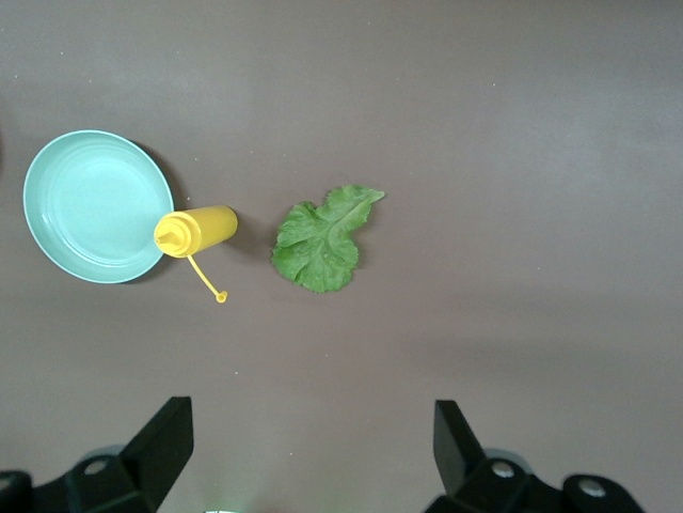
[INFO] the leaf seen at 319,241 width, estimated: 10.0cm.
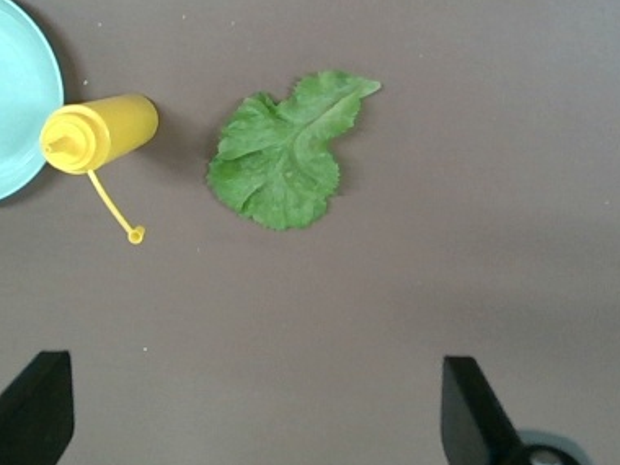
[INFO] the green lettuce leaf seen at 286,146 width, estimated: 9.8cm.
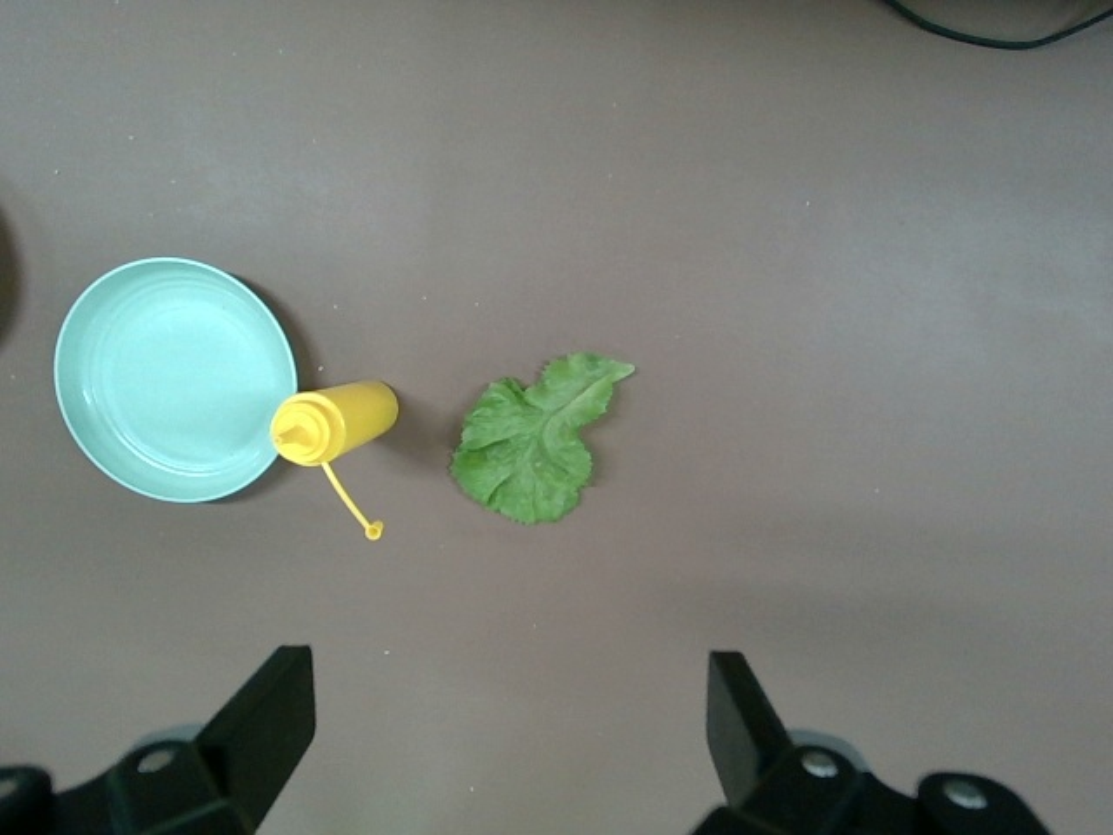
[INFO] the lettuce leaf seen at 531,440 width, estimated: 9.9cm.
